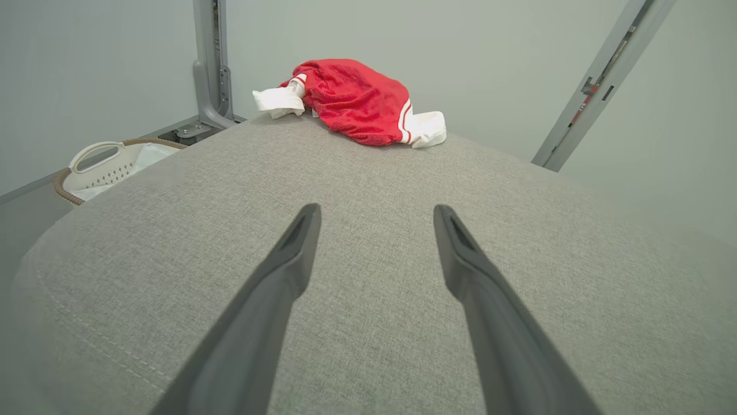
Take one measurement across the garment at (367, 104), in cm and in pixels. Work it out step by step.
Physical size ~ 24.5 cm
Edge pixels: (286, 81), (445, 127)
Size in pixels = sqrt((445 - 286)**2 + (127 - 81)**2) = 166 px
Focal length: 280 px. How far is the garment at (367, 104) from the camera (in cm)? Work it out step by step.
Distance from the camera = focal length * physical size / size in pixels = 280 * 24.5 / 166 = 41.3 cm
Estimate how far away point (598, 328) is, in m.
0.22
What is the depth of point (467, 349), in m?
0.19
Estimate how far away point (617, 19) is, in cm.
55.4
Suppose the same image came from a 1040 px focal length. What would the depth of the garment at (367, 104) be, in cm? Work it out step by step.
Distance from the camera = focal length * physical size / size in pixels = 1040 * 24.5 / 166 = 153.5 cm
